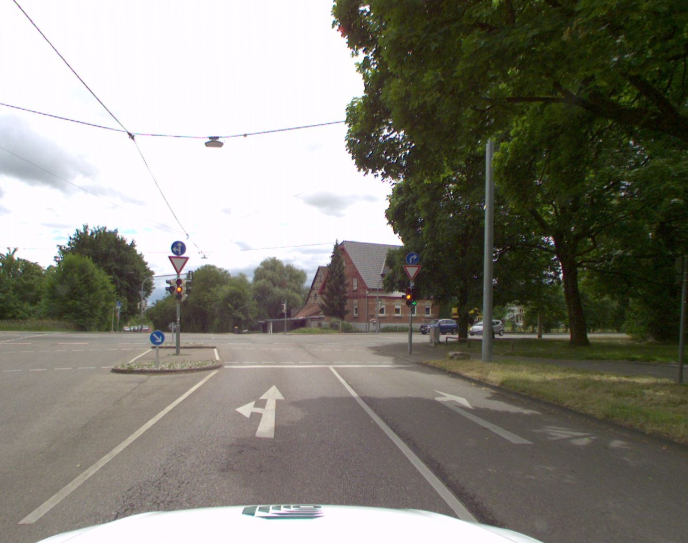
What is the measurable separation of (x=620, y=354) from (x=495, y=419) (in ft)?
47.2

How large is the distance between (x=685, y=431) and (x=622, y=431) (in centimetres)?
81

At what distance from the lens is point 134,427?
20.3 feet

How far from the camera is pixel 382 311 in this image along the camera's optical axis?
182 ft

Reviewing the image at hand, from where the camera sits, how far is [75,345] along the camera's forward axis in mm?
22890

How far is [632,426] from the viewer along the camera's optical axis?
724 cm

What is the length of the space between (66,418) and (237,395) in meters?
3.32

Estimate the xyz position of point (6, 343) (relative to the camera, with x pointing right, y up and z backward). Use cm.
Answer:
(-1761, -364, -2281)

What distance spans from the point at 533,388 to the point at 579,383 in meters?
1.69

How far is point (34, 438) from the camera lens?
5.50 m

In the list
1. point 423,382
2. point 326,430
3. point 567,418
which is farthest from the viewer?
point 423,382

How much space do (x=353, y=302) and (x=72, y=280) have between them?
2987 cm

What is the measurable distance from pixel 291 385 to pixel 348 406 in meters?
2.80

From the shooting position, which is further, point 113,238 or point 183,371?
point 113,238

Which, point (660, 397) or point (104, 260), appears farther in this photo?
point (104, 260)

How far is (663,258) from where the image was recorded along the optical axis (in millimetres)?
24237

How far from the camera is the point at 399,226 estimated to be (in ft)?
95.9

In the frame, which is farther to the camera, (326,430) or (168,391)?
(168,391)

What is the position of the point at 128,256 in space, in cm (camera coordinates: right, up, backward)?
(-2903, 207, -6180)

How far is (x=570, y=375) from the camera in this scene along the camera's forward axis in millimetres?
12190

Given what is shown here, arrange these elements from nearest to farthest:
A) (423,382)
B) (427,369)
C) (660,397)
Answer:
(660,397), (423,382), (427,369)

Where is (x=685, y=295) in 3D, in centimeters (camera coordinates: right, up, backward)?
(702, -57, -1135)

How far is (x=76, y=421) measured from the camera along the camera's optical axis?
6457mm
